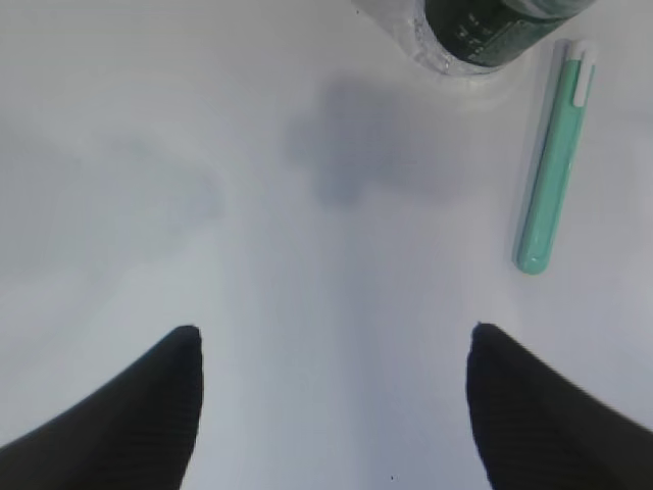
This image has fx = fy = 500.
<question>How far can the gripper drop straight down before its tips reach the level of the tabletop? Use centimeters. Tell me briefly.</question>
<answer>I'd estimate 14 cm.</answer>
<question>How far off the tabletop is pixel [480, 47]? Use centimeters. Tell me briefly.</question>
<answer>It's 5 cm up.</answer>
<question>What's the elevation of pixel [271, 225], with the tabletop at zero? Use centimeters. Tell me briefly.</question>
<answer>It's 0 cm up.</answer>
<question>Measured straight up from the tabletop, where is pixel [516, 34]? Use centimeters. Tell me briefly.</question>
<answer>Its height is 7 cm.</answer>
